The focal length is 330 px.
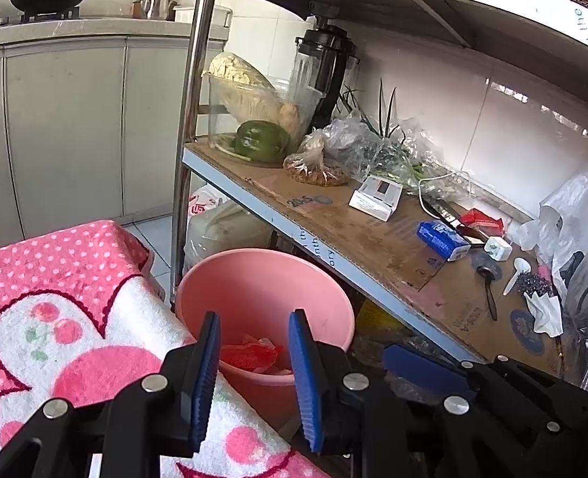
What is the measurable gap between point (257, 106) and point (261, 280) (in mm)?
333

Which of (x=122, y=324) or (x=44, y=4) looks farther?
(x=44, y=4)

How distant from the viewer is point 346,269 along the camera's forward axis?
45.0cm

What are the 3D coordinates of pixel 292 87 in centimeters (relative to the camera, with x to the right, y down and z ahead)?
(0.2, -31.0, 63.2)

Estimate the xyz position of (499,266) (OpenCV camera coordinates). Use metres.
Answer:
(0.353, 0.046, 0.489)

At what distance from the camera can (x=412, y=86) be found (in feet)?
2.234

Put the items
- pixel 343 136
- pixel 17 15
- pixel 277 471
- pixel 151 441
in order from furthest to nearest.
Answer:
1. pixel 17 15
2. pixel 343 136
3. pixel 277 471
4. pixel 151 441

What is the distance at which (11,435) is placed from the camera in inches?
5.93

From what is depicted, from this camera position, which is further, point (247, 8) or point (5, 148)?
point (247, 8)

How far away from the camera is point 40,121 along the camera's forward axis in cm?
72.2

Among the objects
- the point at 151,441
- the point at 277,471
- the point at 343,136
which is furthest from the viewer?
the point at 343,136

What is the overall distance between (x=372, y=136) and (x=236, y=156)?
259 mm

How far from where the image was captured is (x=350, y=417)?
0.241 ft

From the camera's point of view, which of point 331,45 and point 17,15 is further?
point 17,15

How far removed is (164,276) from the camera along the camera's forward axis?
1.022 metres

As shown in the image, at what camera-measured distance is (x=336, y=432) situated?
0.069 metres

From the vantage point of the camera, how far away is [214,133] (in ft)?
2.034

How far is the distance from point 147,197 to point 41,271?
95.0cm

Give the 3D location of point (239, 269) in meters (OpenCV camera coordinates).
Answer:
(-0.080, 0.045, 0.485)

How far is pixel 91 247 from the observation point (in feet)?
1.133

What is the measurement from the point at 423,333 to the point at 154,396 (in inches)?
14.91

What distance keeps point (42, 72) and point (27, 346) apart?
0.855 meters

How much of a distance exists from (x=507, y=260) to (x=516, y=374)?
0.465 meters
